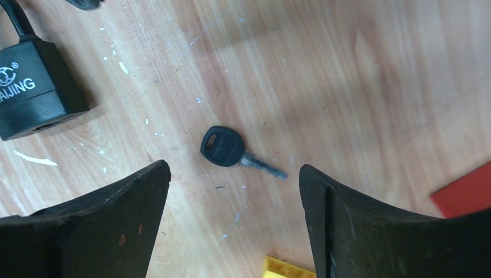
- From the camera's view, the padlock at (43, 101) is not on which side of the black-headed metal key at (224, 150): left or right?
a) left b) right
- b) right
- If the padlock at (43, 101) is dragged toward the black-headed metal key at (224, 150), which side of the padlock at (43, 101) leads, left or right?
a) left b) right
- b) right
